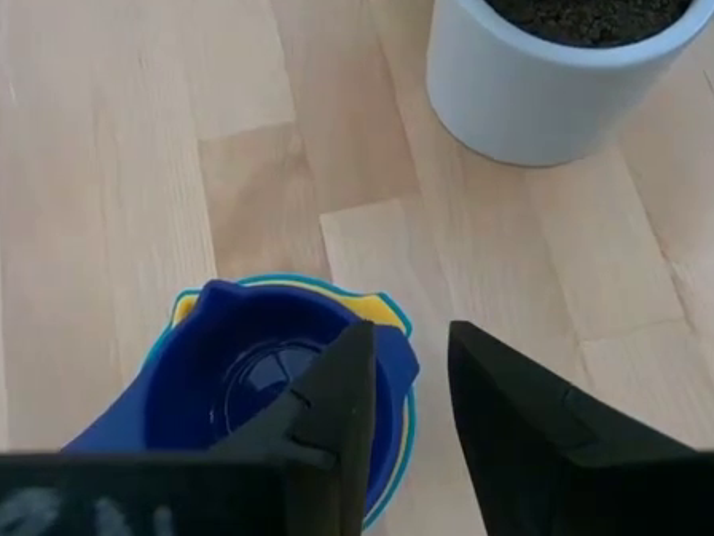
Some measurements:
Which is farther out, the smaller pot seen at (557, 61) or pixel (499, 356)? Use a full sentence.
Given the smaller pot seen at (557, 61) and pixel (499, 356), the farther one from the lens is the smaller pot seen at (557, 61).

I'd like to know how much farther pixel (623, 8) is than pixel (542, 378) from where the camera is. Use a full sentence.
The difference in camera distance, pixel (623, 8) minus pixel (542, 378), is 3.7 in.

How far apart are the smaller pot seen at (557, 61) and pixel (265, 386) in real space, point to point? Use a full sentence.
Between the smaller pot seen at (557, 61) and pixel (265, 386), the distance is 6.2 in.

